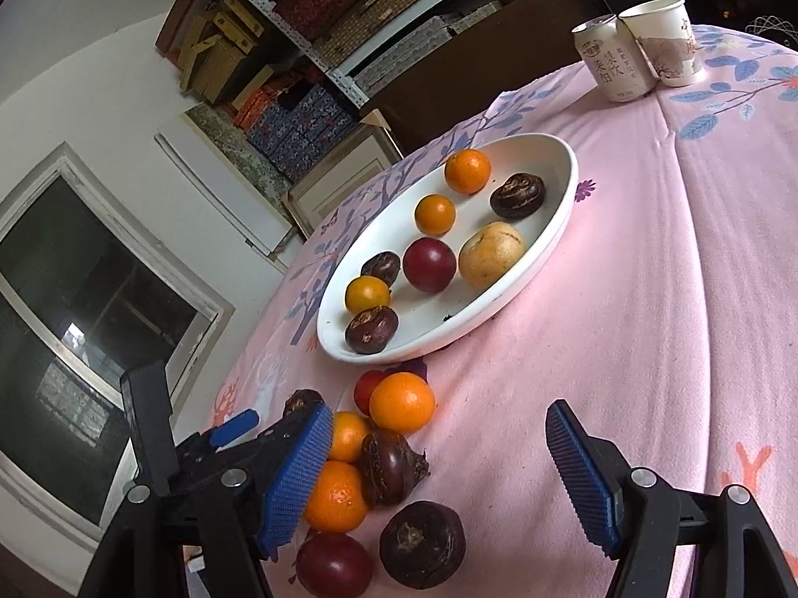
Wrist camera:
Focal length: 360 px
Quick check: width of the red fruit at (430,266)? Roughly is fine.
Around 4cm across.
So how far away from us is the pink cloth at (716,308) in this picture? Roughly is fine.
Roughly 12cm from the viewpoint.
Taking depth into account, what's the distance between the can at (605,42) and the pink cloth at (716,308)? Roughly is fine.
About 28cm apart.
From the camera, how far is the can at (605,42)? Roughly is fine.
Approximately 24cm.
